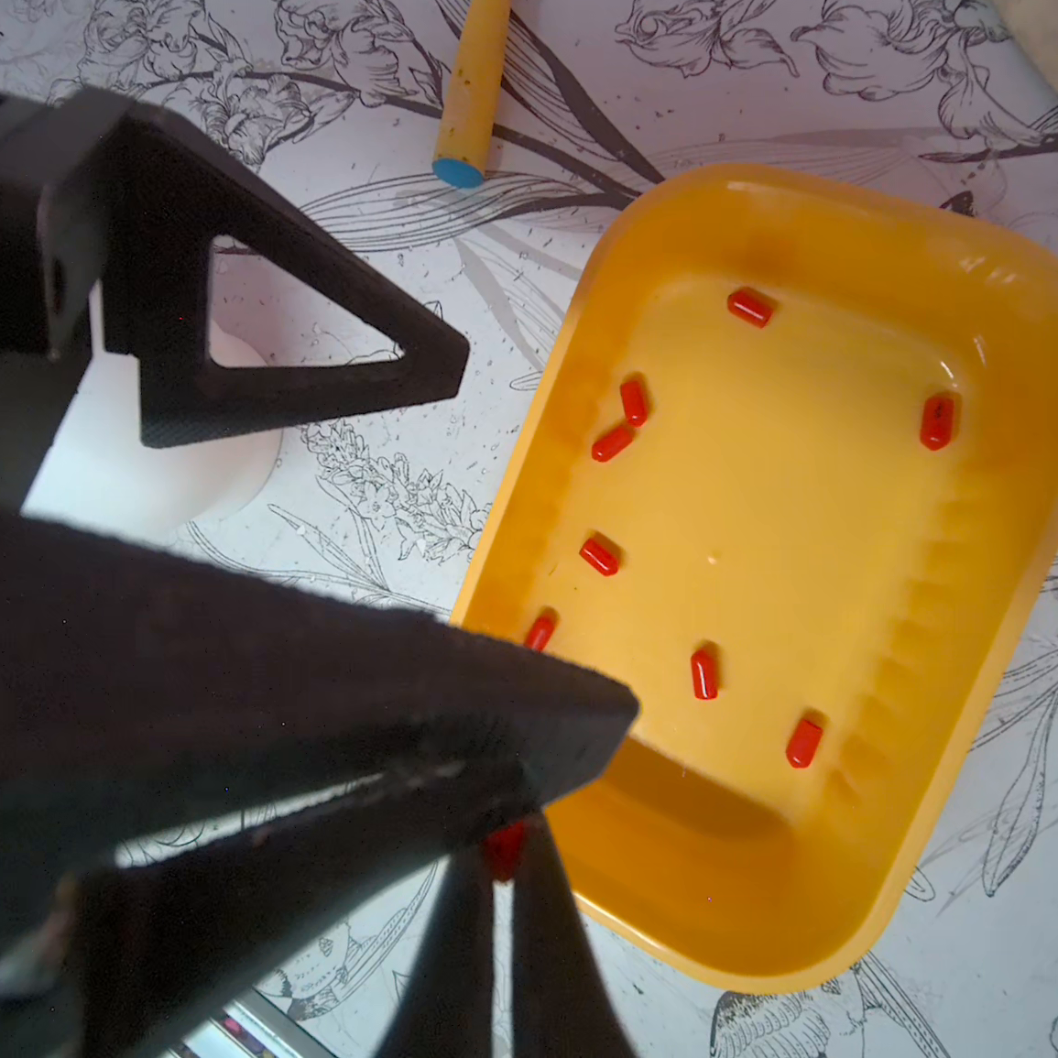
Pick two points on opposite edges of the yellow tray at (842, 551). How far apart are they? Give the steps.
Physical size ≈ 24.3 cm
Edges: (600, 920), (910, 203)
Apparent size = √((910 − 600)² + (920 − 203)²) = 781 px
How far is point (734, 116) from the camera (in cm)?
27.7
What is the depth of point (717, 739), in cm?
26.5
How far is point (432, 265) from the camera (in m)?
0.31
